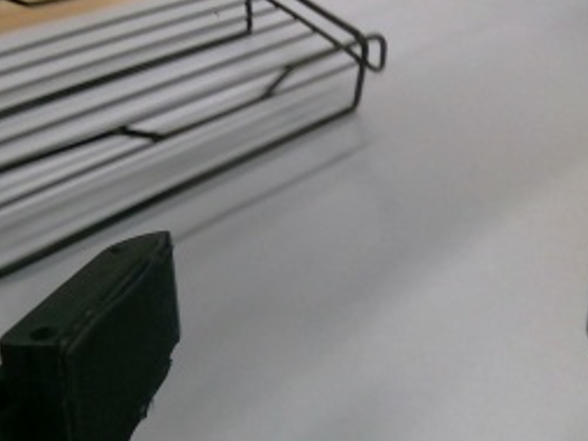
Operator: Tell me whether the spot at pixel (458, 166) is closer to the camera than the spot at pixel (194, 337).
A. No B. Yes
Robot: A
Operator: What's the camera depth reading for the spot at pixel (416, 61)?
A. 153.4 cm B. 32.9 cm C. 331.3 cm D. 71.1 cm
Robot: B
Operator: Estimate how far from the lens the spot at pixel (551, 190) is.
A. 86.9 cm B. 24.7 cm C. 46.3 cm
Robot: B
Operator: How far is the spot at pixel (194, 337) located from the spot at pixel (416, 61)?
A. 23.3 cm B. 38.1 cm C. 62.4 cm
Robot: A
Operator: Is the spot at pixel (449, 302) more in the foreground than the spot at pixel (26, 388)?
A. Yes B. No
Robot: B
